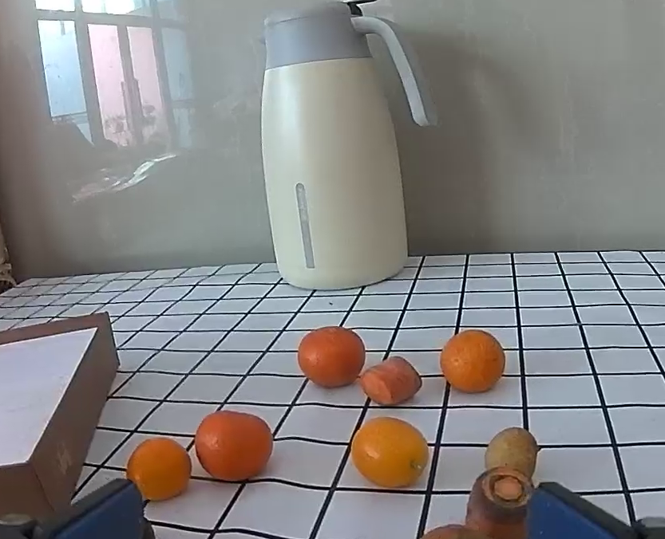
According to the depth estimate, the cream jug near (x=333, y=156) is five hundred twenty-nine millimetres from the camera.
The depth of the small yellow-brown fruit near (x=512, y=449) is two hundred forty-nine millimetres.
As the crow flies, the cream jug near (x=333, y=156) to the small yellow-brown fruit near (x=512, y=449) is three hundred forty-two millimetres.
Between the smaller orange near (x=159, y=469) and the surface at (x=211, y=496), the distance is thirty millimetres.
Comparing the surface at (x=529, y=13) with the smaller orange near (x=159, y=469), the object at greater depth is the surface at (x=529, y=13).
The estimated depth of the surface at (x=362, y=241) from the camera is five hundred forty-nine millimetres.
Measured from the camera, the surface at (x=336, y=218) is five hundred thirty-nine millimetres away.
